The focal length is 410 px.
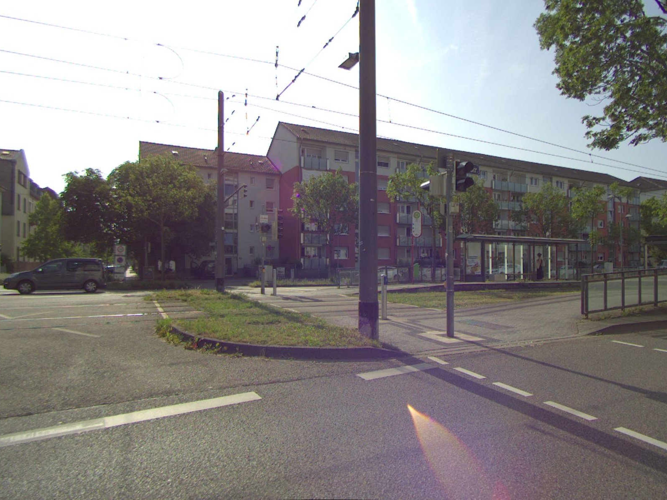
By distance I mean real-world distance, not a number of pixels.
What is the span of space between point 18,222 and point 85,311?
58.3 metres

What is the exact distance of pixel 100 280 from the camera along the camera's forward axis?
21493mm

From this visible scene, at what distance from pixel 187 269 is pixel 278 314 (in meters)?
36.7

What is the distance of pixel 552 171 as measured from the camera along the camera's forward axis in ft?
206

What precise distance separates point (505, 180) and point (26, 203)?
71460 mm

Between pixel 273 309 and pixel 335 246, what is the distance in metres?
31.8

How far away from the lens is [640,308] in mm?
10122

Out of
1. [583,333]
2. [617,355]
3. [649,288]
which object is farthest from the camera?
[649,288]

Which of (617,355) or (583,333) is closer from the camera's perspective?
(617,355)

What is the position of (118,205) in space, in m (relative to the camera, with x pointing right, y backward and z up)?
(-16.19, -30.80, 3.20)

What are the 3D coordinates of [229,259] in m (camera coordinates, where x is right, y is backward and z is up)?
(-11.72, -46.13, -1.05)

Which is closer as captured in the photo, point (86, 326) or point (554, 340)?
point (554, 340)

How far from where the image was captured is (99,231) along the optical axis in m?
34.5

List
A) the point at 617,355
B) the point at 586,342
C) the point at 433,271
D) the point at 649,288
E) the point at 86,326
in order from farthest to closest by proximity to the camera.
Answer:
the point at 433,271
the point at 649,288
the point at 86,326
the point at 586,342
the point at 617,355

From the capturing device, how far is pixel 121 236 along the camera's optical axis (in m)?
32.1

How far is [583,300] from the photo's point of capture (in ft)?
30.7

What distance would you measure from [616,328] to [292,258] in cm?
3386

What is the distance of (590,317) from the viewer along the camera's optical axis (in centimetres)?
923

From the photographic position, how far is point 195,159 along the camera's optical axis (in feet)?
146

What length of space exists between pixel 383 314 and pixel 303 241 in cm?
3596

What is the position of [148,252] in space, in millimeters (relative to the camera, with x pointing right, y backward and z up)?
(-15732, -34862, -186)

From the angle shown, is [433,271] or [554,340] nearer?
[554,340]

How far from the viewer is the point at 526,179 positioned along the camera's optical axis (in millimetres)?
60293
